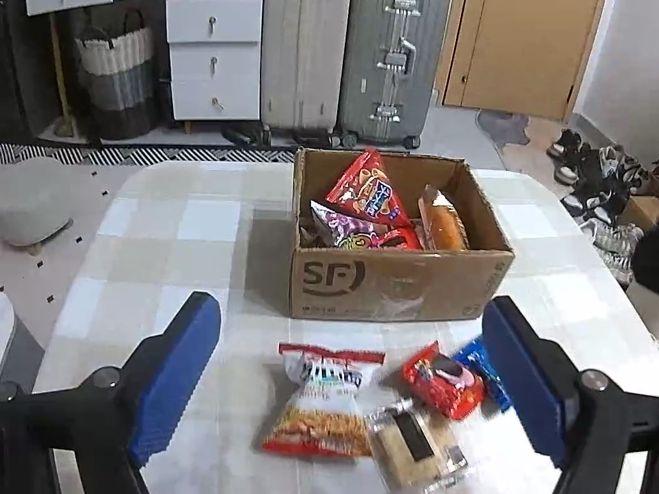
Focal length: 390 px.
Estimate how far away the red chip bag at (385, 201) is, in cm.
49.6
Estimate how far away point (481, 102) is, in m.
2.393
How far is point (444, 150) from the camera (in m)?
1.837
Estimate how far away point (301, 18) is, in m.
1.385
